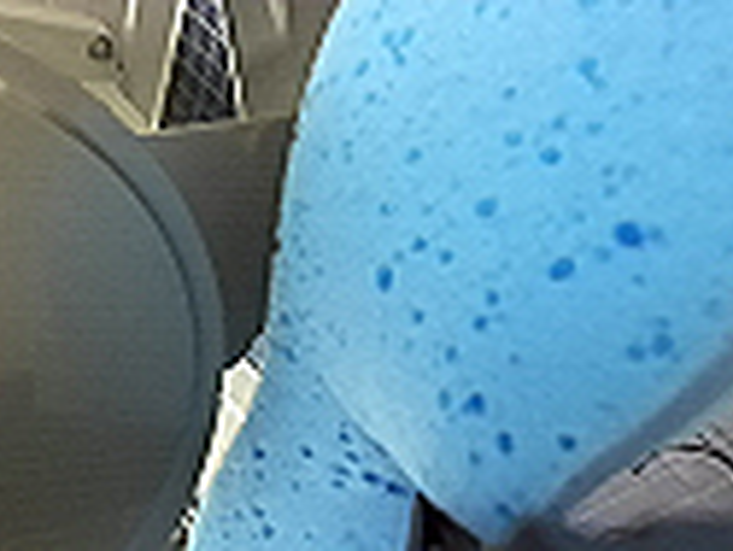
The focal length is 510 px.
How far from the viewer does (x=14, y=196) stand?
0.094 meters

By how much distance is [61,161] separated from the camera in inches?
3.92

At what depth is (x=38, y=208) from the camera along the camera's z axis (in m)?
0.098

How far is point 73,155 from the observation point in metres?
0.101

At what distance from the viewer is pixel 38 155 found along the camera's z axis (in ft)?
0.316

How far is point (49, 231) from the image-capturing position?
3.92 inches

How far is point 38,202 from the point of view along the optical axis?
97 millimetres

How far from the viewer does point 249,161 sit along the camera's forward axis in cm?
17.8
